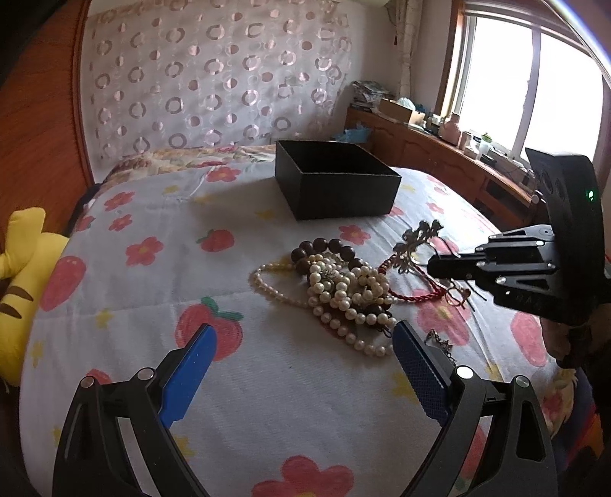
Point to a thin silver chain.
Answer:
(440,342)

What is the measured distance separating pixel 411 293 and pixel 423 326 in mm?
35

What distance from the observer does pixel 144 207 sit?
0.249 meters

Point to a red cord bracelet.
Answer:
[416,294]

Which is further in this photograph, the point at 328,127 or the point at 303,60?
the point at 328,127

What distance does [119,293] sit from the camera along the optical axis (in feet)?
0.502

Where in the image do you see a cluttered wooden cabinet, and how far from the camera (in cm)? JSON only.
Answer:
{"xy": [439, 148], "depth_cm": 122.6}

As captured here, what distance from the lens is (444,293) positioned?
0.199 m

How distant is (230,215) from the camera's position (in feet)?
0.822

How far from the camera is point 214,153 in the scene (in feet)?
3.744

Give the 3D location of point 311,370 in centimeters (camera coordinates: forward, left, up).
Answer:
(13.7, -0.4, -7.0)

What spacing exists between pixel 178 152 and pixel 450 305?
4.577 ft

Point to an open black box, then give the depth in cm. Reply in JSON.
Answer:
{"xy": [335, 180], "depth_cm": 23.3}

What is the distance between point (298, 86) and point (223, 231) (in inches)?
80.57

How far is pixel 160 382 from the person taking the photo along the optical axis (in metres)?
0.061

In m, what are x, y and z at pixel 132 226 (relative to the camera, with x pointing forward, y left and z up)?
(0.219, 0.203, 0.039)

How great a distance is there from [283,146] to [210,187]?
0.117 metres

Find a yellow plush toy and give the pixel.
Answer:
(23, 283)

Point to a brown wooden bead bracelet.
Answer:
(324, 250)

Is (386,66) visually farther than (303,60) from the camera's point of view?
Yes

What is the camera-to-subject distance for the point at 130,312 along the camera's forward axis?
0.472 ft

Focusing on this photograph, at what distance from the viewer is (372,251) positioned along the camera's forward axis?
233 millimetres

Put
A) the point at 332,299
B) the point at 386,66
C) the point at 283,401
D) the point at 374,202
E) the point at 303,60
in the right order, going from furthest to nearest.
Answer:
the point at 386,66, the point at 303,60, the point at 374,202, the point at 332,299, the point at 283,401
